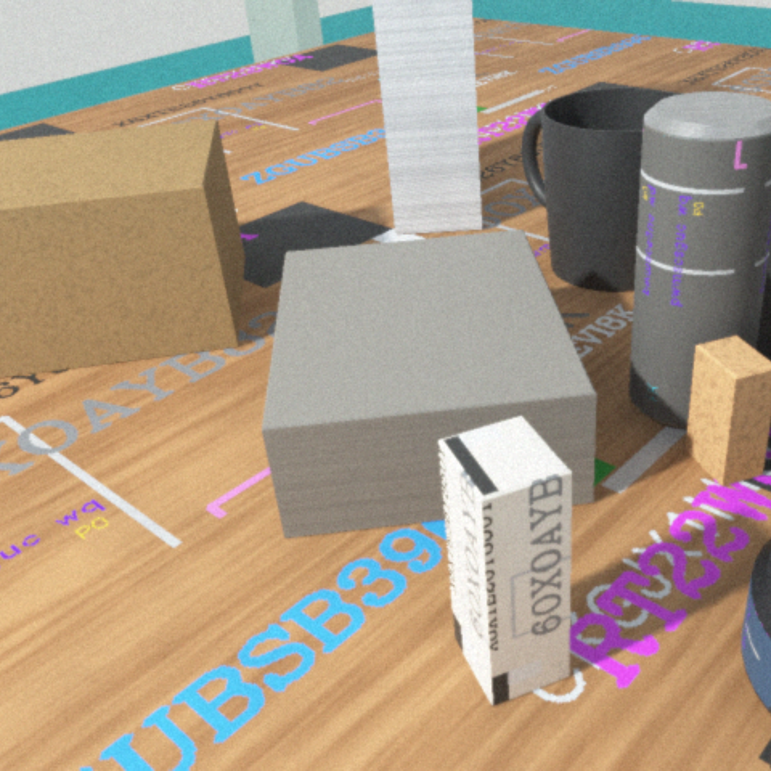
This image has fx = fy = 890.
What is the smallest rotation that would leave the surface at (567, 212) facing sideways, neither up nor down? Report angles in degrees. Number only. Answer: 4
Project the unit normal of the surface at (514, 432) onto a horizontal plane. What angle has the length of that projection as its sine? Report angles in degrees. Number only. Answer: 0
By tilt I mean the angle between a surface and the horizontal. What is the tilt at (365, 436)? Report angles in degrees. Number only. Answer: 90
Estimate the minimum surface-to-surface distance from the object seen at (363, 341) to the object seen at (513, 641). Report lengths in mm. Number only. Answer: 53
